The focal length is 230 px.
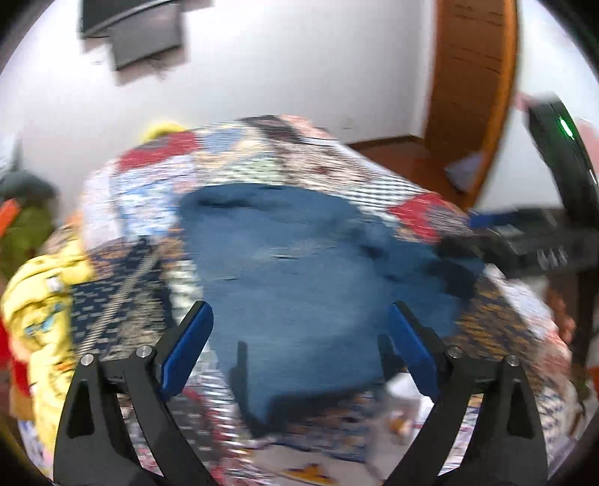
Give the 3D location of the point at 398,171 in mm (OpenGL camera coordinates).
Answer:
(716, 514, -1530)

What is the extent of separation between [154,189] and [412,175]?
1604 millimetres

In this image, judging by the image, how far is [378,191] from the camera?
1.476 feet

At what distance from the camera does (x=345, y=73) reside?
126.2 cm

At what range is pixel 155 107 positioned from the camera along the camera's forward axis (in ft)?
3.00

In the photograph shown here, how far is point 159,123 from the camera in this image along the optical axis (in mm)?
983

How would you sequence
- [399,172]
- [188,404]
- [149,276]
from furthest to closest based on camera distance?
[399,172] → [149,276] → [188,404]

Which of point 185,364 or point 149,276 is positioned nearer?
point 185,364

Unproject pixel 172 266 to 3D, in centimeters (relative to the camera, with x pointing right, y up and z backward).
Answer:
(-21.7, -4.4, -34.6)

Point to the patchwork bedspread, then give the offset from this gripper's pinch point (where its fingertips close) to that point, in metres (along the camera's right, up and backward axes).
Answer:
(131, 232), offset (-0.355, 0.053, -0.258)

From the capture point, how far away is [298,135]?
2.004ft

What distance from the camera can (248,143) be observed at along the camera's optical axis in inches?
19.13

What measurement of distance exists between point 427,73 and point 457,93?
35.1cm

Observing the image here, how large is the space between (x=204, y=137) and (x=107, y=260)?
1.312ft

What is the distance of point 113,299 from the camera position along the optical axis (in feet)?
0.91

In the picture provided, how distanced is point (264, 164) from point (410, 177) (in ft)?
4.49

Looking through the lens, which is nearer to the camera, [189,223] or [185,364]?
[185,364]

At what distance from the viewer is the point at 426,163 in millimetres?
1633
